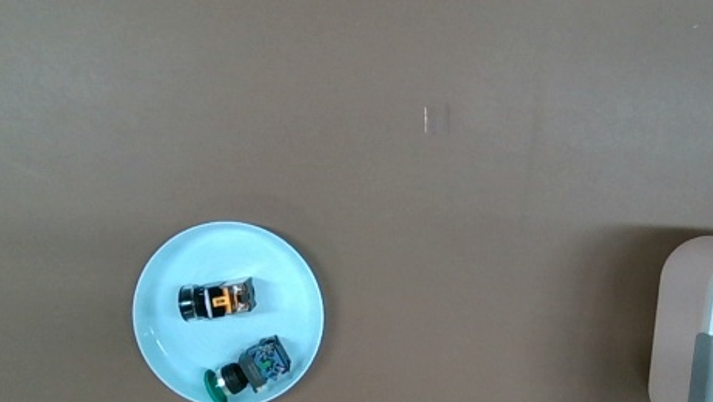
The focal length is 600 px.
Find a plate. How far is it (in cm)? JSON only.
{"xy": [175, 275], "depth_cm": 59.9}
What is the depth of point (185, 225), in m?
0.598
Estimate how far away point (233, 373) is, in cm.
58.7
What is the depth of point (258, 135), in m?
0.589
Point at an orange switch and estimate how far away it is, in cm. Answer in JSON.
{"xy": [220, 300], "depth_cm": 56.6}
